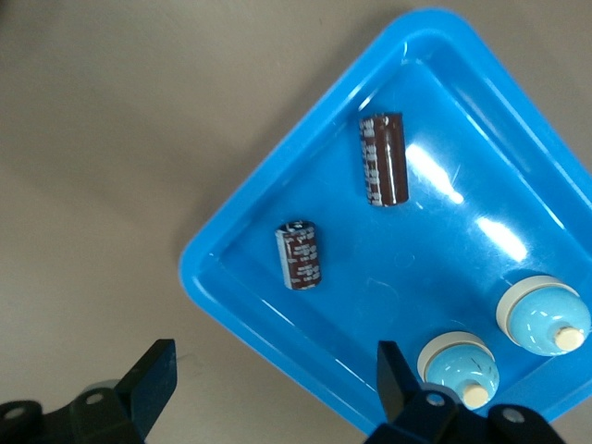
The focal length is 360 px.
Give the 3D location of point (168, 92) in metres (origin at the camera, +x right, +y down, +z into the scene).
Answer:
(-0.093, -0.096, 0.255)

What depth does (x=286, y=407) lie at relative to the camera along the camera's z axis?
1.126ft

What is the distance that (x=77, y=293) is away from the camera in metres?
0.305

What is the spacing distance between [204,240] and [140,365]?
136 millimetres

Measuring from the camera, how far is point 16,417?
0.095m

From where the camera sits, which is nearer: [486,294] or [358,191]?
[358,191]

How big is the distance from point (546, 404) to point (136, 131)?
402mm

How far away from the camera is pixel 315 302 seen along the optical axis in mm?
305

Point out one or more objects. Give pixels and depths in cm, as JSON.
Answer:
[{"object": "short capacitor", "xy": [299, 255], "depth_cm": 26.3}]

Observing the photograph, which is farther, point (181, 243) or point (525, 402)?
point (525, 402)

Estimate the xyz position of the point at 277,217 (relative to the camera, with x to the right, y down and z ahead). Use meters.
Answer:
(-0.017, -0.006, 0.283)

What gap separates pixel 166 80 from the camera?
25.3 centimetres

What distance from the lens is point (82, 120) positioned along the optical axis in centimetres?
26.2

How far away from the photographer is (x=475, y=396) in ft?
0.925

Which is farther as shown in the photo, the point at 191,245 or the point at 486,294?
the point at 486,294

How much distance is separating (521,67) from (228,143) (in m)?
0.215

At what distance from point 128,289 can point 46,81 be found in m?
0.168

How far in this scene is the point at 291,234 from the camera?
259 mm
